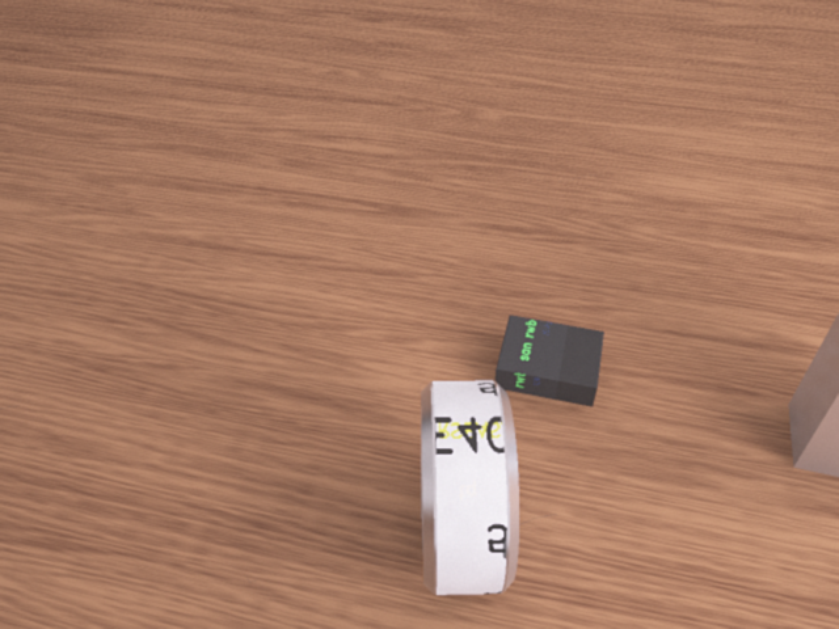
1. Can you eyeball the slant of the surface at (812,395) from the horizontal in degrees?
~90°
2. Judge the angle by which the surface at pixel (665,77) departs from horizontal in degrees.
~0°
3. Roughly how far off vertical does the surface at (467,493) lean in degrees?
~53°
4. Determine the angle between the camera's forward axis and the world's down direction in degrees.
~45°
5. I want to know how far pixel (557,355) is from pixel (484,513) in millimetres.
~145mm
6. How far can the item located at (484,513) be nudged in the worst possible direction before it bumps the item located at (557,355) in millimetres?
~48mm
